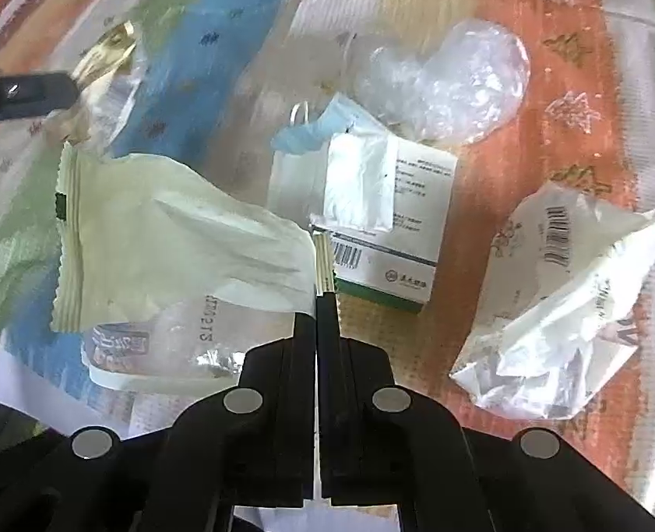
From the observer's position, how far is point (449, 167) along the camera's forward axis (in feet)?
0.921

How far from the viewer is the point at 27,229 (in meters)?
0.376

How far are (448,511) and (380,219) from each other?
0.681ft

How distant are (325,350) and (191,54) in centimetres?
41.8

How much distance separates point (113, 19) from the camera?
50.8cm

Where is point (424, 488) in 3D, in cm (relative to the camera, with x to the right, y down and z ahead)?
(1.4, 3.2, 6.2)

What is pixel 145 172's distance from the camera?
12.2cm

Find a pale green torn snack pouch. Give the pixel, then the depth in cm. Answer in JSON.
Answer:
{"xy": [176, 237], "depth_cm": 12.3}

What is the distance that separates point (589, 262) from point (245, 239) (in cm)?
16.0

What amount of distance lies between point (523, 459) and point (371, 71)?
27.4 centimetres

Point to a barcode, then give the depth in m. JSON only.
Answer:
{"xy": [557, 235], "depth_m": 0.229}

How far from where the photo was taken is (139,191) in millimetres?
121

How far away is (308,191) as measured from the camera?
27.9cm

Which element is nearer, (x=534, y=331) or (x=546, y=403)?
(x=534, y=331)

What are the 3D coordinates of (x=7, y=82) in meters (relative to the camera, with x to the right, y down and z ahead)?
(-0.137, -0.073, 0.160)

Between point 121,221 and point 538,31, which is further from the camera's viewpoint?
point 538,31

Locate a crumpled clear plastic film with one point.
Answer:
[452, 81]

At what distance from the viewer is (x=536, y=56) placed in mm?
330

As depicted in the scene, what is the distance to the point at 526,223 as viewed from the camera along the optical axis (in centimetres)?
25.1

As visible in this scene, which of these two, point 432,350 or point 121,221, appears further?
point 432,350
